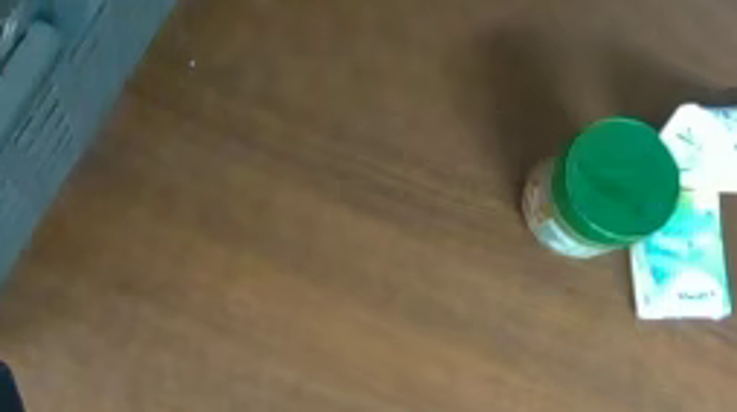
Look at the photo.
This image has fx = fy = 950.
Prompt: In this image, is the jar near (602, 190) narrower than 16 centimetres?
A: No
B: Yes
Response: B: Yes

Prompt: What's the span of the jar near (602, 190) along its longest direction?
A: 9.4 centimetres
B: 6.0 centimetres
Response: A: 9.4 centimetres

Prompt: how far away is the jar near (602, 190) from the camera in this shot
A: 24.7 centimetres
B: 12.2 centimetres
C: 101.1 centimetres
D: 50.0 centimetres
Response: D: 50.0 centimetres

